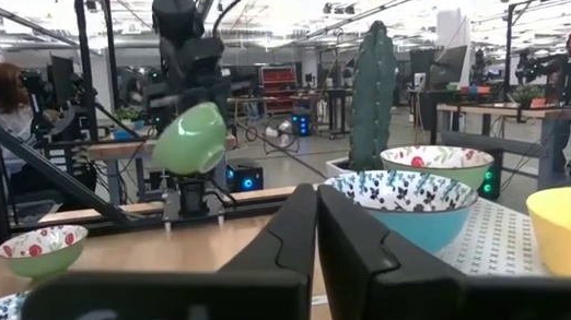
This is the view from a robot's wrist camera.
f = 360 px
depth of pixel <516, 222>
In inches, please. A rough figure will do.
around 15 inches
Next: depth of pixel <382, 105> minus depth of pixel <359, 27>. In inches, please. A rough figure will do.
around -173 inches
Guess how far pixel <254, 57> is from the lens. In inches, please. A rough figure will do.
around 191 inches
